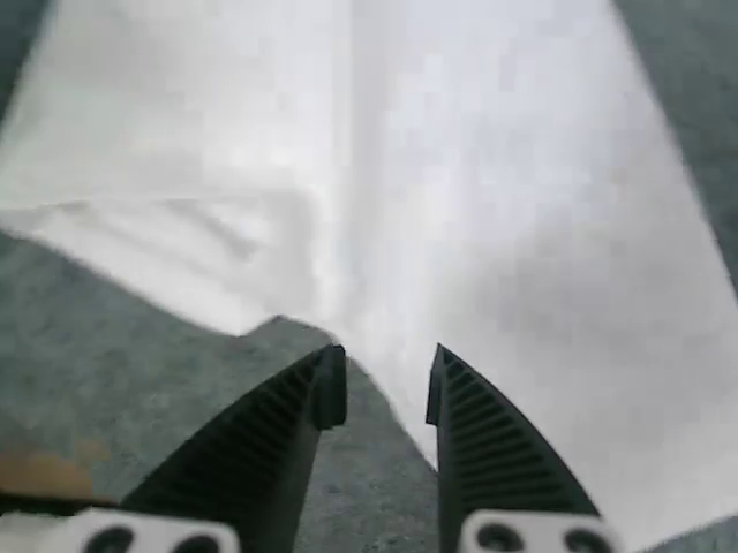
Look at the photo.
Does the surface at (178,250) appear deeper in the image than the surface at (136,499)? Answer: Yes.
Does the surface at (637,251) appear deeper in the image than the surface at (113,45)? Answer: Yes.
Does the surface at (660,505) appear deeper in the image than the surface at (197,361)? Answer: Yes.
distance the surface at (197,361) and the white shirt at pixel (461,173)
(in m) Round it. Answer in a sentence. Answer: Between the surface at (197,361) and the white shirt at pixel (461,173), the distance is 0.13m.
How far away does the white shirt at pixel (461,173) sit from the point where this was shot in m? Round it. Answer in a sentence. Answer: Relative to the camera, the white shirt at pixel (461,173) sits at a depth of 0.20m.
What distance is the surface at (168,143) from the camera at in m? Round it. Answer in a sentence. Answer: The scene depth at the surface at (168,143) is 0.19m.
